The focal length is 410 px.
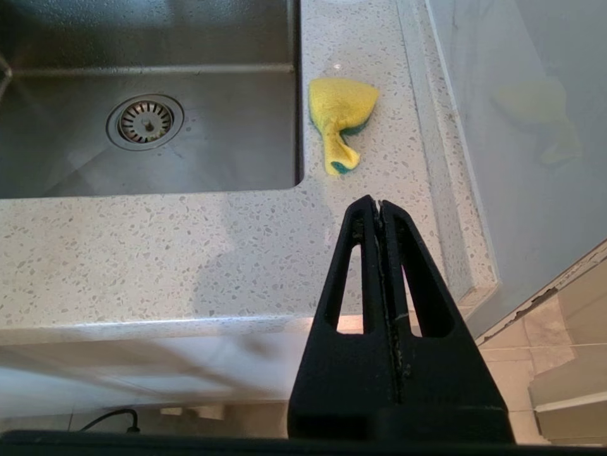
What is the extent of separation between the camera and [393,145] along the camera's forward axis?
1.142 feet

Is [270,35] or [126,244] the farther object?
[270,35]

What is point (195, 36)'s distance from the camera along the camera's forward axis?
623 millimetres

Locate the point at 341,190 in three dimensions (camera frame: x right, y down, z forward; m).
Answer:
(0.031, -0.030, 0.333)

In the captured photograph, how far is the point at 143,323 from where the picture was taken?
29.9 centimetres

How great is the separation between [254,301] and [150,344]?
11.4cm

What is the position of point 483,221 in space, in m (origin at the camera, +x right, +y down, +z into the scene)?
(0.130, -0.005, 0.285)

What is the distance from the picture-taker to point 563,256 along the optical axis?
0.620 feet

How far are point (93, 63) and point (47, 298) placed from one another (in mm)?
484

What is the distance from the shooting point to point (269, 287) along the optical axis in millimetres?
300

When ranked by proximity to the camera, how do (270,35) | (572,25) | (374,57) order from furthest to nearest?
(270,35) → (374,57) → (572,25)

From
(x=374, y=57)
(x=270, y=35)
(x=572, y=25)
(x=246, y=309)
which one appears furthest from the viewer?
(x=270, y=35)

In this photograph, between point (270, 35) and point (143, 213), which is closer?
point (143, 213)

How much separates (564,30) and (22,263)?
384 mm

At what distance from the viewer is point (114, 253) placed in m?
0.32

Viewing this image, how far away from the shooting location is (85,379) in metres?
0.47

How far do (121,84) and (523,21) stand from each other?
0.63 meters

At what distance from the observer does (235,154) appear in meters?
0.61

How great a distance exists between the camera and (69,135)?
646 millimetres

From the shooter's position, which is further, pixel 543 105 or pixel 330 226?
pixel 330 226

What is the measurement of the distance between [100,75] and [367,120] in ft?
1.70

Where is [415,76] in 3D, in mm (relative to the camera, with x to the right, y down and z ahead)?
(105, -143, 376)

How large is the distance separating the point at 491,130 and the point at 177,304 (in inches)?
9.90
